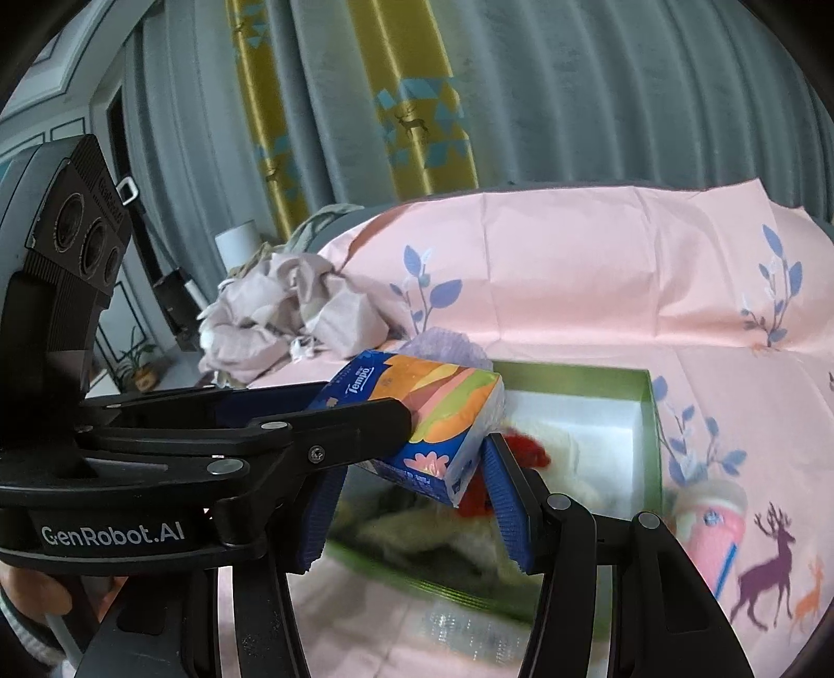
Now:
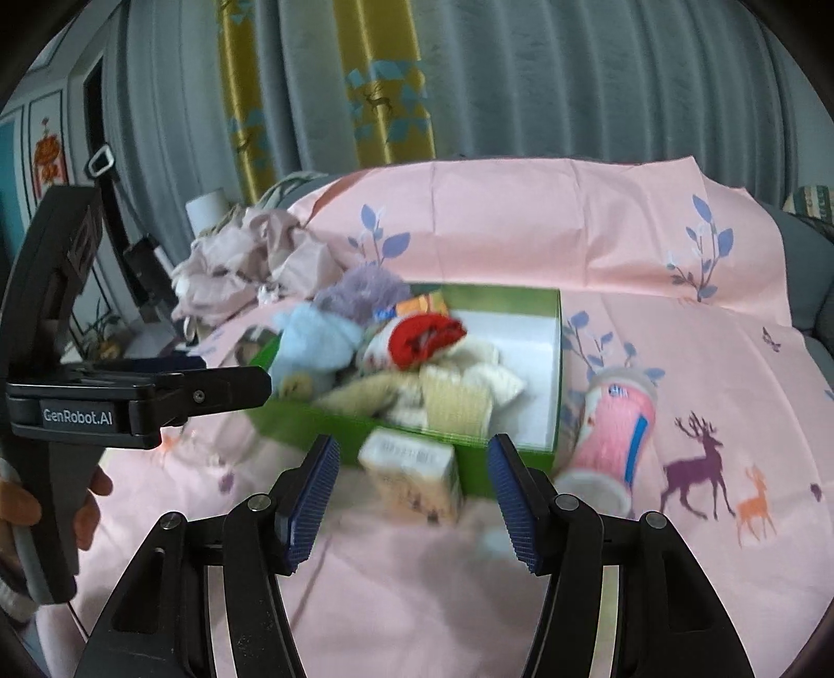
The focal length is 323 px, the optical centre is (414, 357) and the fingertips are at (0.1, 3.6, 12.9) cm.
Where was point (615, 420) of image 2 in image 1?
[707, 555]
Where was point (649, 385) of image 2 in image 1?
[741, 496]
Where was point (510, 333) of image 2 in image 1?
[586, 417]
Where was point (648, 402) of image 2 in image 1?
[741, 523]
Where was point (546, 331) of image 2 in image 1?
[627, 417]
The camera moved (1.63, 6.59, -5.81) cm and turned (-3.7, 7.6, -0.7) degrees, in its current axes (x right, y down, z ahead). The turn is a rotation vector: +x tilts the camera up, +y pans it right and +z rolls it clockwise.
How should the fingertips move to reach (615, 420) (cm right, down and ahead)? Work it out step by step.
Match in image 1: (707, 555)
Lens distortion: too large to triangulate
Depth by eye ≈ 18.3 cm
Right of the camera ≈ 13.5 cm
Down from the camera ≈ 4.2 cm
From the fingertips = (right, down, depth) − fingertips = (13.5, 4.2, 18.3) − (0.1, 3.6, 12.9) = (13.4, 0.6, 5.4) cm
Would the fingertips close on that exact spot? no
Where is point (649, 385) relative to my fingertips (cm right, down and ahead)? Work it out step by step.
Match in image 1: (741, 496)
Lens distortion: too large to triangulate
Depth by eye ≈ 19.9 cm
Right of the camera ≈ 18.1 cm
Down from the camera ≈ 2.1 cm
From the fingertips = (right, down, depth) − fingertips = (18.1, 2.1, 19.9) − (0.1, 3.6, 12.9) = (18.0, -1.5, 7.0) cm
Would the fingertips close on that exact spot? no
